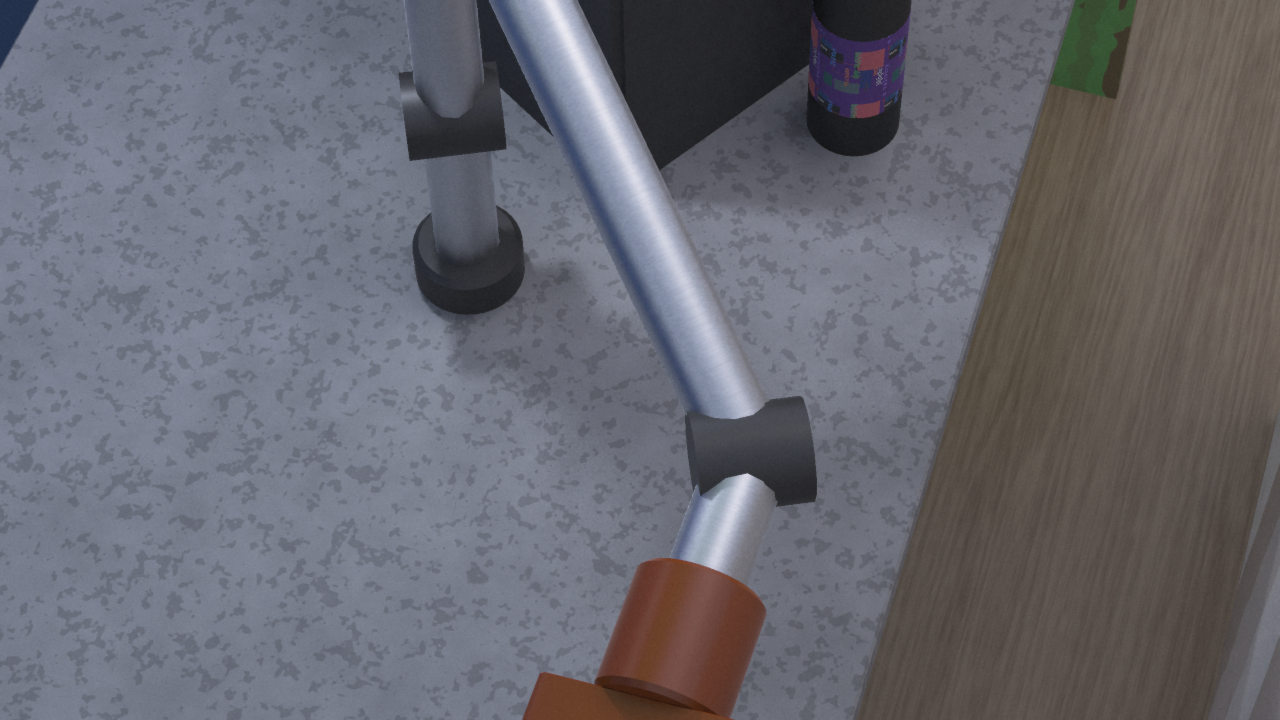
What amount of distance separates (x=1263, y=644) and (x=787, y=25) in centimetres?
52.0

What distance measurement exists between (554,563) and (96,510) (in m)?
0.275

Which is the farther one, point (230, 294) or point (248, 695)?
point (230, 294)

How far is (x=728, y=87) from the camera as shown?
1807mm

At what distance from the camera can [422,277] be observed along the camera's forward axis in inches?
68.66

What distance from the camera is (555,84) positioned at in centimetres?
137.9

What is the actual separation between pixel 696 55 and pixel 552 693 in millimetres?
554

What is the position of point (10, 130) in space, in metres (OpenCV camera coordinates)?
(-0.407, -0.148, 1.841)

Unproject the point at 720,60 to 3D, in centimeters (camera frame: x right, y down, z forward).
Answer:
(5.0, -18.7, 177.7)

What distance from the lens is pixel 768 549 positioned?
166.5 cm

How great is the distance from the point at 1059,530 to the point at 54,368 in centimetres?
106.3

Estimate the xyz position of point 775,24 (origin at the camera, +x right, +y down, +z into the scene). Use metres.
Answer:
(0.085, -0.211, 1.795)

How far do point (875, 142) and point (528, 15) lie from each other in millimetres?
477

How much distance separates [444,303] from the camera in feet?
5.738

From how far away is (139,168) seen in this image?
1823 mm

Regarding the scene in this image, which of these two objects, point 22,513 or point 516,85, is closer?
point 22,513

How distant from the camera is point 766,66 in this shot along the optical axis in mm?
1823

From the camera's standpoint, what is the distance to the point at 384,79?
6.102ft

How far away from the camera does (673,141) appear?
1804 millimetres

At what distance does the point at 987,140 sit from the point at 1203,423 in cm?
81.3
